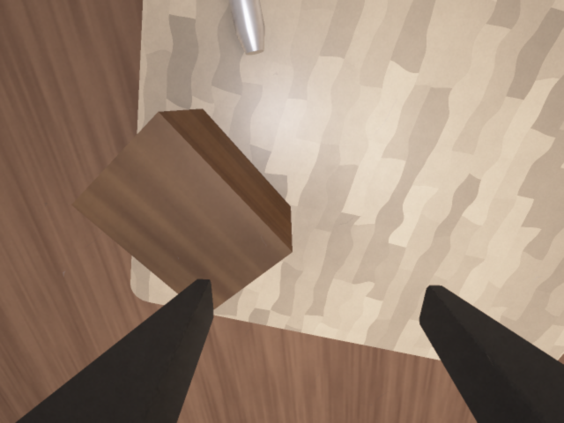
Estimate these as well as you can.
<question>The spot at pixel (292, 387) is further than the block @ (190, 206) by how much? A rough figure will do.</question>
<answer>4 inches</answer>
<question>The spot at pixel (257, 337) is further than the spot at pixel (371, 61) by how much? A rough figure will do.</question>
<answer>2 inches</answer>
<question>Does the spot at pixel (235, 310) or the spot at pixel (254, 161) sit farther from the camera?</question>
<answer>The spot at pixel (235, 310)</answer>
<question>need distance the block @ (190, 206) to the spot at pixel (418, 113)
A rough figure will do.</question>
<answer>4 inches</answer>
<question>Next, the distance between the spot at pixel (257, 337) and the spot at pixel (371, 61). A rough figure will do.</question>
<answer>6 inches</answer>
<question>the depth at the spot at pixel (413, 66)? A rough figure will do.</question>
<answer>4 inches</answer>
<question>So how far is the spot at pixel (235, 310) from the spot at pixel (254, 161)? A rough figure will do.</question>
<answer>3 inches</answer>
<question>For this image, is the spot at pixel (418, 113) less than 9.1 inches away from the camera? (yes/no)</question>
<answer>Yes</answer>
